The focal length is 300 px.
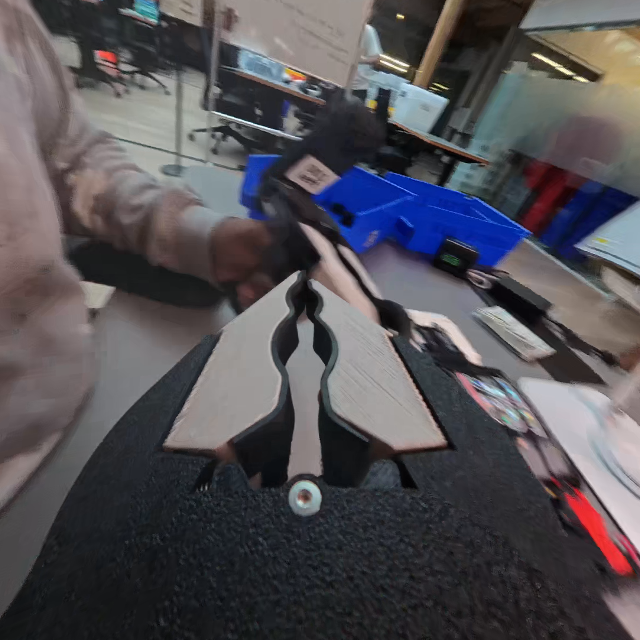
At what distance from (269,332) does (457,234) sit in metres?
0.656

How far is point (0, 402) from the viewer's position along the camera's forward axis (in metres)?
0.164

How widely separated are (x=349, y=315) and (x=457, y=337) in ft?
0.959

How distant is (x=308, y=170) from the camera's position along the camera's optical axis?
9.76 inches

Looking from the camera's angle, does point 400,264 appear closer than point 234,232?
No

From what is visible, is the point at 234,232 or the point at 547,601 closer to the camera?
the point at 547,601

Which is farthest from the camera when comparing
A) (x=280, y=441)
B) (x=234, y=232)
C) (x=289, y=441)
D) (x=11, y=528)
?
(x=234, y=232)

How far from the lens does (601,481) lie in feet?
1.061

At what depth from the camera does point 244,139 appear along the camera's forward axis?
3082 millimetres

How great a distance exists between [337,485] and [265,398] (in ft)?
0.603

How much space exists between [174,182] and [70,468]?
0.257 m

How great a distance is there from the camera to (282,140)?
3074 mm

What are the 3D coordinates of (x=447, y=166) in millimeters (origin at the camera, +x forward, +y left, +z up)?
(3179, -1347, 1658)

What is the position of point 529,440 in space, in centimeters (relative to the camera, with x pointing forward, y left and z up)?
(24.1, -15.9, -9.1)

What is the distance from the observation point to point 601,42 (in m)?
3.769

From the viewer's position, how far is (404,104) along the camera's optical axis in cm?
386.6

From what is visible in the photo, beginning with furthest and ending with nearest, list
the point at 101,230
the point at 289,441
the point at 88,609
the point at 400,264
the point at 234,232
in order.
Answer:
1. the point at 400,264
2. the point at 101,230
3. the point at 234,232
4. the point at 289,441
5. the point at 88,609

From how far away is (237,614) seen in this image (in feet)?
0.136

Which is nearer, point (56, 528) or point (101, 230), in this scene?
point (56, 528)

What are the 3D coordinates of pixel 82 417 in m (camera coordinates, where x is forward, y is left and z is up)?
(0.208, 0.168, -0.068)

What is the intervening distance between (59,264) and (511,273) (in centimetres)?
347.2

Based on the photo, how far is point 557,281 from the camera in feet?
10.822

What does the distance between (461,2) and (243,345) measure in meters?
6.436
